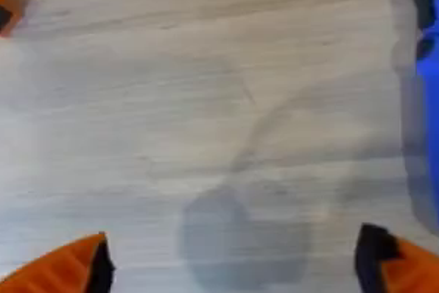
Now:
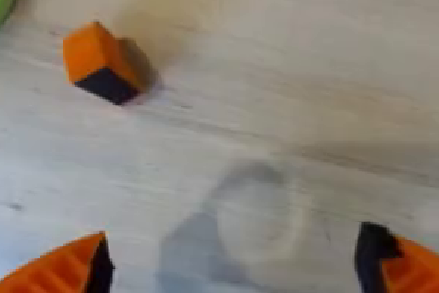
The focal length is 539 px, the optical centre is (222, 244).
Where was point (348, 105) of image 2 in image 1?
out of view
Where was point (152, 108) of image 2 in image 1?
[33, 27]
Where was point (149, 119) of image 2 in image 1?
[37, 40]
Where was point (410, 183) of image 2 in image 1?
[318, 7]
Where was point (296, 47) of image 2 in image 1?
out of view
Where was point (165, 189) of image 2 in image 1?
[77, 104]
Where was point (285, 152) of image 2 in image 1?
[180, 23]
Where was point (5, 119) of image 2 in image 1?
out of view
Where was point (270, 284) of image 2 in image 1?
[212, 165]
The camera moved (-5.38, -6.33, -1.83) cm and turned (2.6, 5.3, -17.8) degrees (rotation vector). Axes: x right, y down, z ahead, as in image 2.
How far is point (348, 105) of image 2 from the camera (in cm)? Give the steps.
Same point in image 1: out of view, so can't triangulate
Estimated depth ≈ 33.2 cm
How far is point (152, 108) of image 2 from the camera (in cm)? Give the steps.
Same point in image 1: (33, 27)
Lens distortion: small
With the camera's turn undone = (33, 27) rotated by (-2.6, -5.3, 17.8) degrees = (54, -7)
Parallax in y = -7 - 108 = -115 px
Pixels from centre = -7 - 244 = -251 px
Depth = (focal length × move down - pixels from centre × move ahead) / parallax = (539 × (-6.33) - (-251) × (-1.83)) / (-115) = (-3411.87 - 459.33) / (-115) = -3871.2 / (-115) = 33.7 cm
